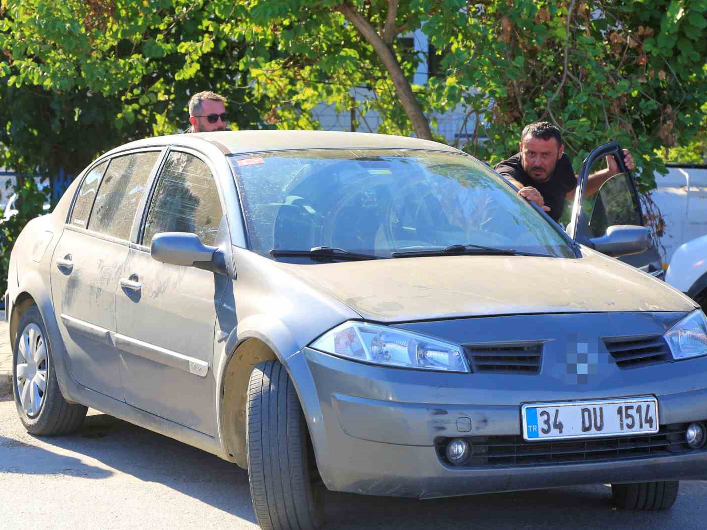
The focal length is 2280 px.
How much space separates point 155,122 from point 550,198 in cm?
1197

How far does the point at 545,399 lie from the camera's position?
7563 mm

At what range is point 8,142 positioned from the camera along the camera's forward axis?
1028 inches

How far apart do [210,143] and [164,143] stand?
30.0 inches

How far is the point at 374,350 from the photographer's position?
7.59 meters

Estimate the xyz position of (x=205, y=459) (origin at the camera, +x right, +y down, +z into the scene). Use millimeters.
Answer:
(-743, 976, 11437)

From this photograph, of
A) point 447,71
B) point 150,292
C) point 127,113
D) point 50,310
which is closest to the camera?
point 150,292

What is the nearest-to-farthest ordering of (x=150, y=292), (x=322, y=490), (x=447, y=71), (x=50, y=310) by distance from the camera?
1. (x=322, y=490)
2. (x=150, y=292)
3. (x=50, y=310)
4. (x=447, y=71)

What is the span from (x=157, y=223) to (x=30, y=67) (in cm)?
1054

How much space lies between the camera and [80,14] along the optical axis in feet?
67.6

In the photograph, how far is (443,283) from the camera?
8.31 meters

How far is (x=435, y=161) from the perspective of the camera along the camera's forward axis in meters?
10.7

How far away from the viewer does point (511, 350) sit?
769 centimetres

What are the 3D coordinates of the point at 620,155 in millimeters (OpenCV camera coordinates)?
(1413, -580, 12071)

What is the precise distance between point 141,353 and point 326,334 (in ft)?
7.86

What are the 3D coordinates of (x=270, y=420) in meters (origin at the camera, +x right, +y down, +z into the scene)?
(-0.29, 0.55, 8.00)

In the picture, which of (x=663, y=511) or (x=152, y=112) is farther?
(x=152, y=112)

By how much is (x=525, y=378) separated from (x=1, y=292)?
18916mm

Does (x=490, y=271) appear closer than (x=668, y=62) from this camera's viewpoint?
Yes

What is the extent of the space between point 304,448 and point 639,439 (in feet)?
3.82

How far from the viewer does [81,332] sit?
1120 cm

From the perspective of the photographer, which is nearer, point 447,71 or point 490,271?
point 490,271

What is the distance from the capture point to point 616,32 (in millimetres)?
19376
